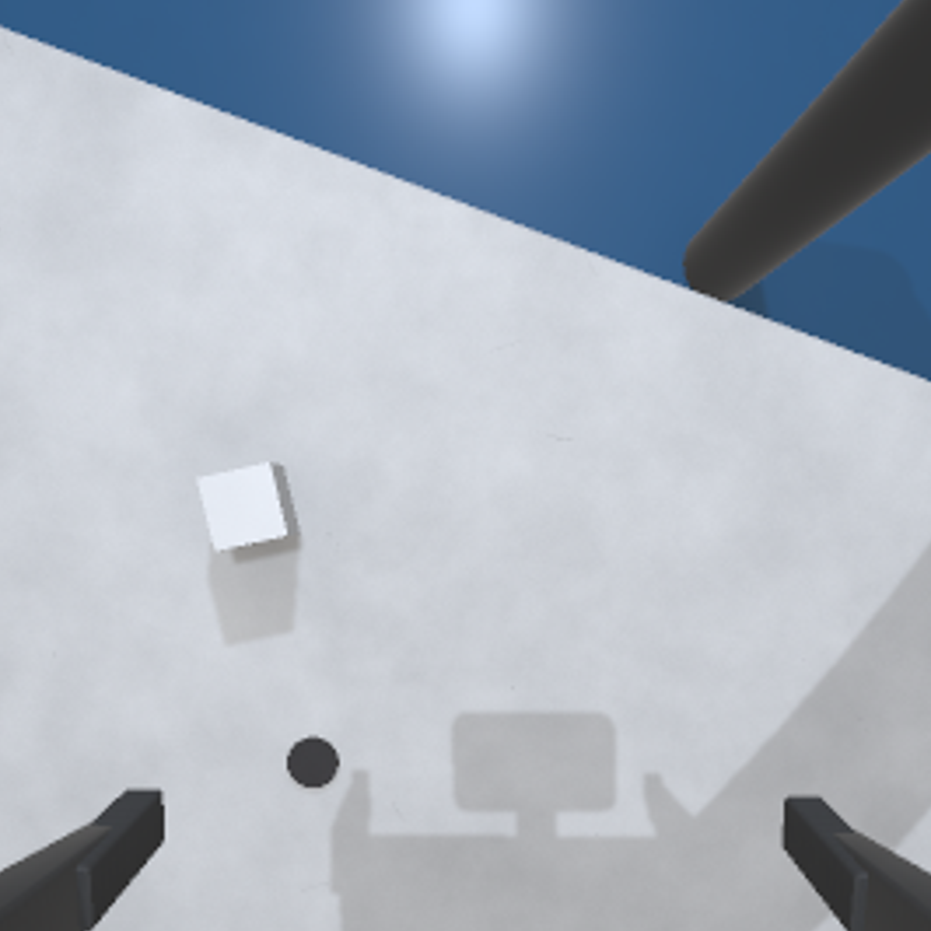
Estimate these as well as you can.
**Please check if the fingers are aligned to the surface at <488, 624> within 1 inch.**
yes

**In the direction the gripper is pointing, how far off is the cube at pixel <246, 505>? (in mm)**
217 millimetres

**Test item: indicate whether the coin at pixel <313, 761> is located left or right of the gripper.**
left

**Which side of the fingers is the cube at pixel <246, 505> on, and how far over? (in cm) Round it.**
left by 9 centimetres

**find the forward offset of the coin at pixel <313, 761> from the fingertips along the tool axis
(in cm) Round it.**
24 centimetres

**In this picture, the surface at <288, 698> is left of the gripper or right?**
left

